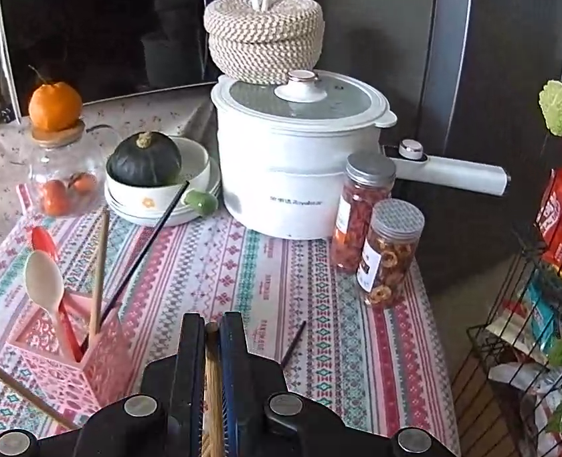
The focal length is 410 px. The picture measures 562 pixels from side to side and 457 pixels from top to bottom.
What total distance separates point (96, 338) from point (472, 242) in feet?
2.670

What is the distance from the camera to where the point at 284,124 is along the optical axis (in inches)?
17.36

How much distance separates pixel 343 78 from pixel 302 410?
58.1 cm

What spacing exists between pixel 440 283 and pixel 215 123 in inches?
23.66

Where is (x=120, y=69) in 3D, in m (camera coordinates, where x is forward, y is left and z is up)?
(0.621, 0.265, 0.271)

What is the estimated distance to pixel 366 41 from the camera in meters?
0.710

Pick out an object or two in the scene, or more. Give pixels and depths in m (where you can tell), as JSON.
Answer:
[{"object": "green squash", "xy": [144, 161], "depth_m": 0.524}, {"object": "glass jar", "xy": [61, 177]}, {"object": "white electric pot", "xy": [292, 157], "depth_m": 0.466}, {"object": "wooden chopstick", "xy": [97, 271]}, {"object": "red spoon", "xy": [43, 241], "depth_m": 0.322}, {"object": "pink utensil holder", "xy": [77, 354]}]

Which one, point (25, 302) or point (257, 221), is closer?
point (25, 302)

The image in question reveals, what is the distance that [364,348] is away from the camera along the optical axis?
431 millimetres

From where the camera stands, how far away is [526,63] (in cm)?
62.4

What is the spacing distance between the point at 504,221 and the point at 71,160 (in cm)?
92.5

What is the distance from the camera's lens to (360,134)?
467 mm

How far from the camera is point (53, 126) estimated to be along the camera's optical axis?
0.505 meters

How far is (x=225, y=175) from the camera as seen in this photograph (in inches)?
21.77

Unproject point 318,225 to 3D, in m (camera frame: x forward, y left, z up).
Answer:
(0.532, -0.048, 0.004)

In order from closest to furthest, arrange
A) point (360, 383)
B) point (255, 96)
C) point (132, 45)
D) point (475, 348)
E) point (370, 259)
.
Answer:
1. point (360, 383)
2. point (370, 259)
3. point (255, 96)
4. point (475, 348)
5. point (132, 45)

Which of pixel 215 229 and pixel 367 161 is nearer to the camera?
pixel 367 161

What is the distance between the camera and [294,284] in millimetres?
499
